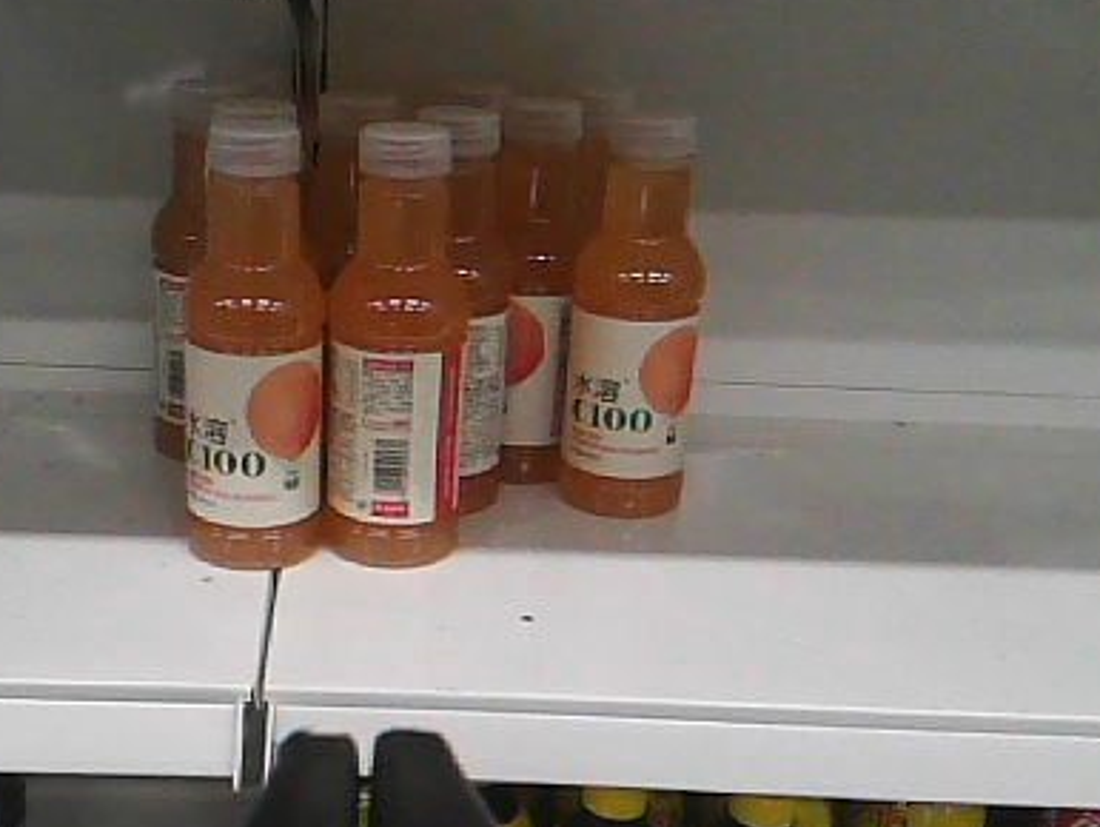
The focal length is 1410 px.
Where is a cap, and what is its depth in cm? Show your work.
Pixel: (397, 149)
Endpoints: (360, 151), (451, 151)
Size in pixels = 451 − 360 = 91 px
Actual size ≈ 3.9 cm
Depth = focal length × actual size ÷ size in pixels = 1410 × 3.9 ÷ 91 = 60.4 cm
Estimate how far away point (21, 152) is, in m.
0.806
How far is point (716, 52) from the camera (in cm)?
78.2
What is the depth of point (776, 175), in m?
0.808
